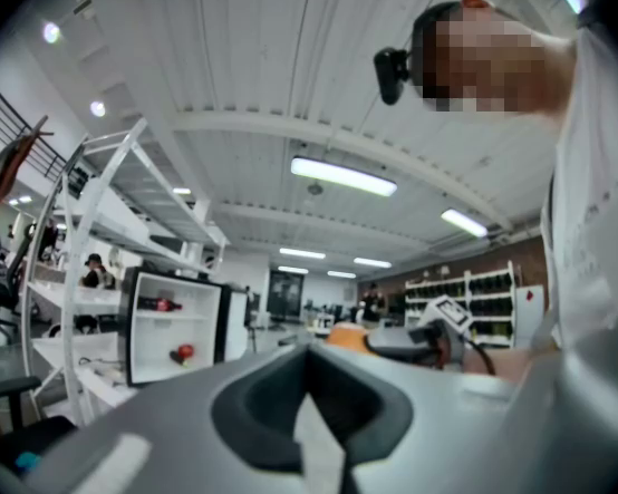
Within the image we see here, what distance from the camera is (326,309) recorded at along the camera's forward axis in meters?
4.839

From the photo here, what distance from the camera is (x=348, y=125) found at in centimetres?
148.6

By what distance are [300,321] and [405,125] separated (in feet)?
16.046

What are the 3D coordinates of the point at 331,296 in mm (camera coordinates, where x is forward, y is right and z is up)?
(5002, 712, -1511)

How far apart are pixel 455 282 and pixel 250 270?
5393mm

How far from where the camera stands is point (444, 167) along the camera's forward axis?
1702mm

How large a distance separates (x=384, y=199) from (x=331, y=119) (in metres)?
1.539

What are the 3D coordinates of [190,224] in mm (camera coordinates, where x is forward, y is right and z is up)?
(1557, -1253, 257)

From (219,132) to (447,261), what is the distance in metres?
5.164

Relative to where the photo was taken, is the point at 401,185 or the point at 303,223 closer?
the point at 401,185

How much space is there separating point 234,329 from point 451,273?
461.0cm

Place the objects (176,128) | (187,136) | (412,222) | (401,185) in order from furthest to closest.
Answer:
(412,222) → (401,185) → (187,136) → (176,128)

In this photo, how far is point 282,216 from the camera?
10.554 feet

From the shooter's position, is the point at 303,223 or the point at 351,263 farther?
the point at 351,263

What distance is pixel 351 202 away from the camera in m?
2.757

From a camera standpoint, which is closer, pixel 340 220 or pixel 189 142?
pixel 189 142

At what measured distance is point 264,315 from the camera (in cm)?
451.2

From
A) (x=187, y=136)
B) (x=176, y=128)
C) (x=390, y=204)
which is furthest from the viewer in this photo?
(x=390, y=204)

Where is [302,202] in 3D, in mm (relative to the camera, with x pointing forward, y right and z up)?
(2899, -105, 783)

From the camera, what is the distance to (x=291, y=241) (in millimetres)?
4636

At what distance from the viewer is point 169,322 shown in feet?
2.089

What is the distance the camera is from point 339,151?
1.804m

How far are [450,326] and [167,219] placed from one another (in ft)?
7.036
